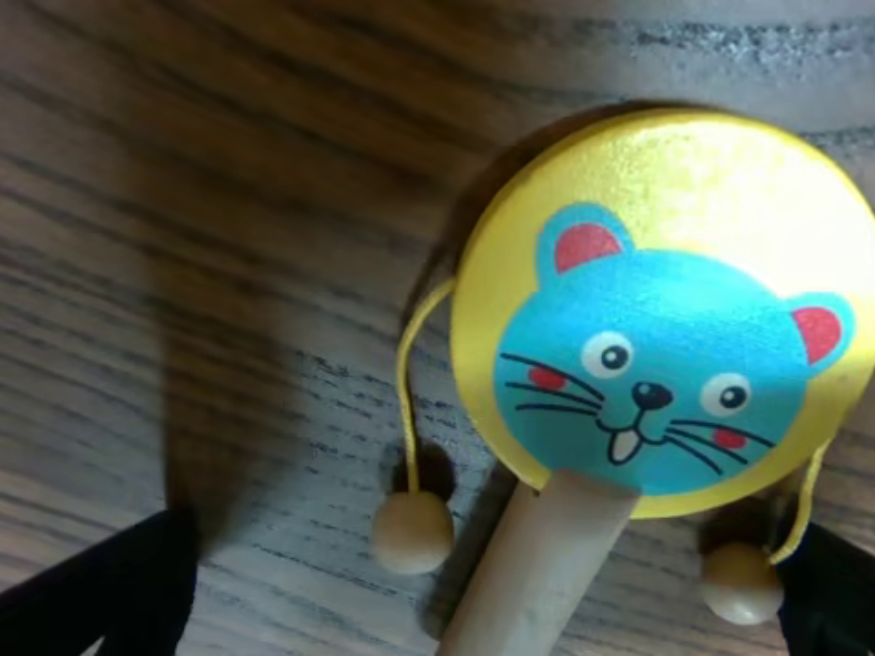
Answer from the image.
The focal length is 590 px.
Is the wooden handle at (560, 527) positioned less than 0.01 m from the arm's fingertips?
No.
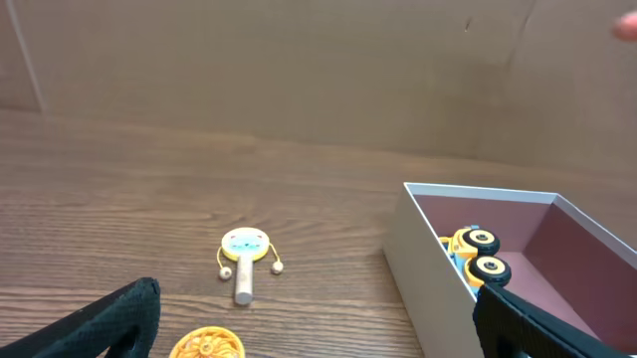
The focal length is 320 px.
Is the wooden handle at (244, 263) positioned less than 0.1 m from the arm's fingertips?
No.
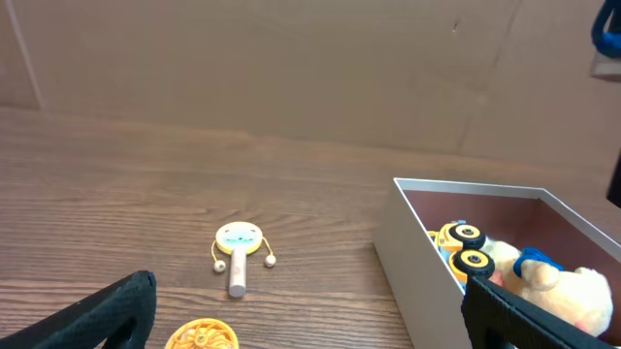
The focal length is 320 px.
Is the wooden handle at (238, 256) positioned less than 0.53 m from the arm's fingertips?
Yes.
